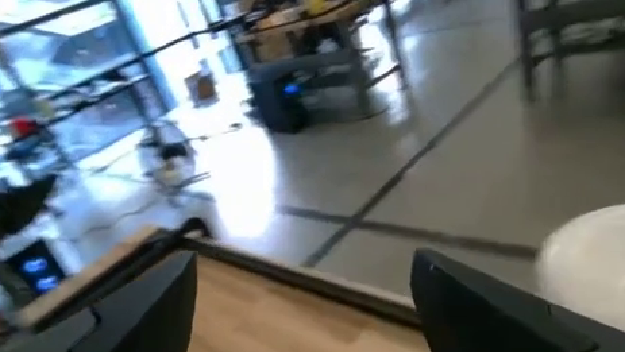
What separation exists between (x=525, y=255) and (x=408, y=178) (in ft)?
2.925

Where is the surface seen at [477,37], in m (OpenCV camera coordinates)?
(1.537, -1.305, 4.367)

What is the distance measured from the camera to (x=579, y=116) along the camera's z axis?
8.482 ft

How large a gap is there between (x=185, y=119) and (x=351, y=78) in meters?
2.225

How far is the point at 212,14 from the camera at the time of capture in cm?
476.1

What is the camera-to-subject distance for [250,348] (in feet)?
1.734

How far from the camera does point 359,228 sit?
225.7 centimetres

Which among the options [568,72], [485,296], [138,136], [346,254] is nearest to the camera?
[485,296]

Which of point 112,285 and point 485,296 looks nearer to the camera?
point 485,296

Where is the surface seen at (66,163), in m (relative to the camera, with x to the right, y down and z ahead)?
(-2.554, -0.130, 4.342)

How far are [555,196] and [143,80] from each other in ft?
13.892

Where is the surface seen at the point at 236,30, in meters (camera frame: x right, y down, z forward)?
(-0.727, -1.380, 4.194)

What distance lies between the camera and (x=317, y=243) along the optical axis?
7.425ft

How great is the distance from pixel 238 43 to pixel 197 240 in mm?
3607

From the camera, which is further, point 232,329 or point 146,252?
point 146,252

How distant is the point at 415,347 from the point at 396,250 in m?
1.596

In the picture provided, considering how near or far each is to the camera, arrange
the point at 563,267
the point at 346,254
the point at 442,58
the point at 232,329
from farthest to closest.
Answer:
the point at 442,58
the point at 346,254
the point at 232,329
the point at 563,267

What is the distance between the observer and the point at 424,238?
2.048 metres

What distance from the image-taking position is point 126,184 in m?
3.972

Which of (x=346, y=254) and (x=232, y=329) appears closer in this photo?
(x=232, y=329)

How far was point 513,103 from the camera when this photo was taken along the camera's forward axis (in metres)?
2.981

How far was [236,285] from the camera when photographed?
0.655 metres

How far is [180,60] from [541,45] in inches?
145.25
